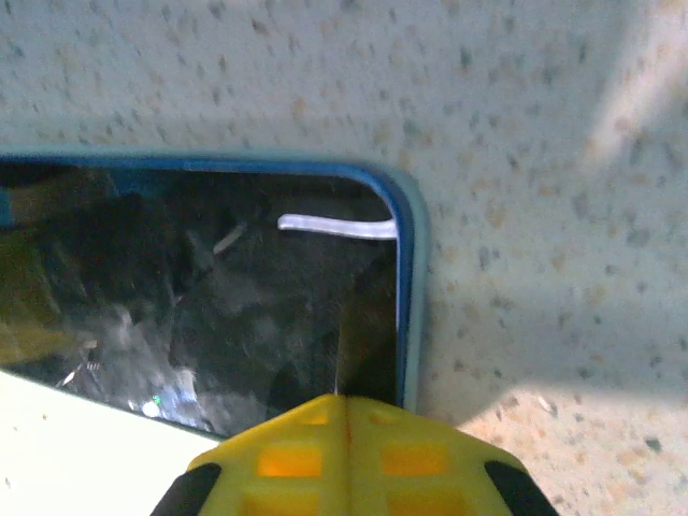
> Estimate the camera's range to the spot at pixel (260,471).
67 mm.
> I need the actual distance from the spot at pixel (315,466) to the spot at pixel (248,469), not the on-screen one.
12 mm.
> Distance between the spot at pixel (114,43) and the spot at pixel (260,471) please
108 mm.
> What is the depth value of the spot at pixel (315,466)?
70 mm.
